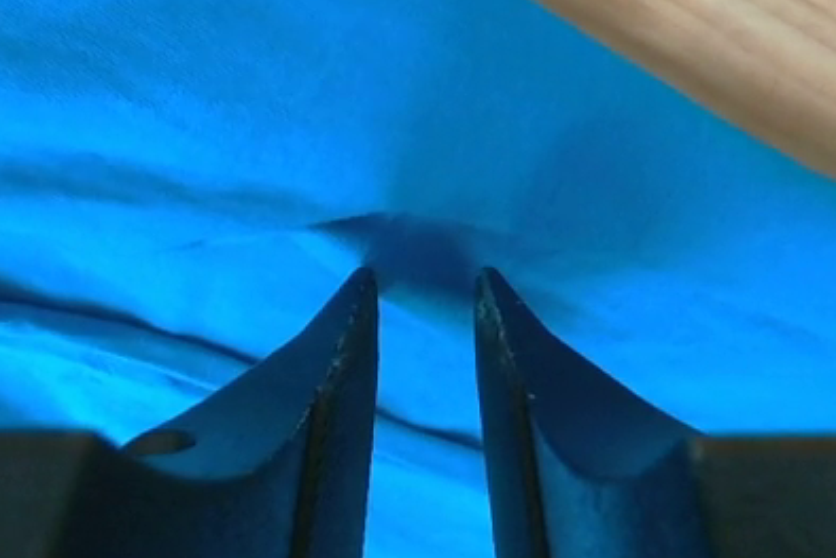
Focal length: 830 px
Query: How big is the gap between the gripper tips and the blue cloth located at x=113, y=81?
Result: 2.5 inches
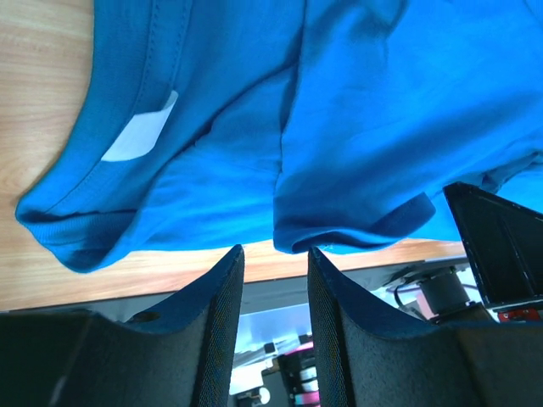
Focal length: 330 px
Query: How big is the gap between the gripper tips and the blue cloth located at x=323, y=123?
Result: 2.3 inches
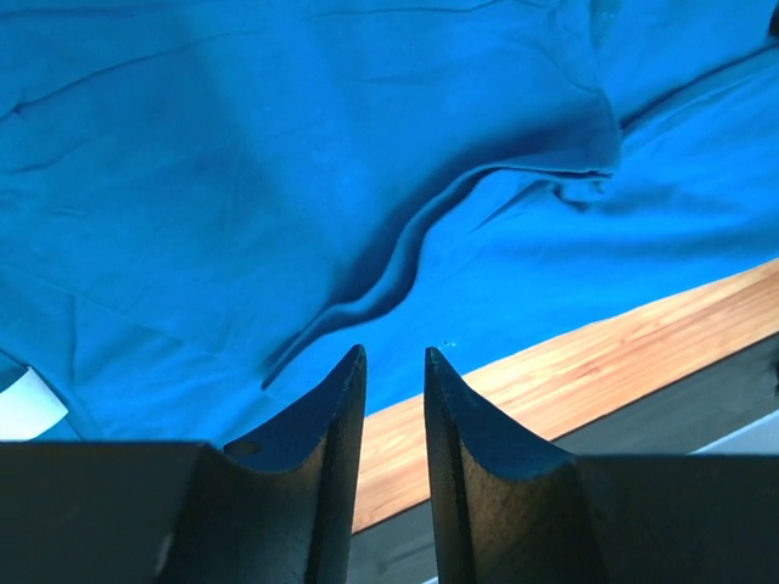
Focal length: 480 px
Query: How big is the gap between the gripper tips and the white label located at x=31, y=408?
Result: 5.7 inches
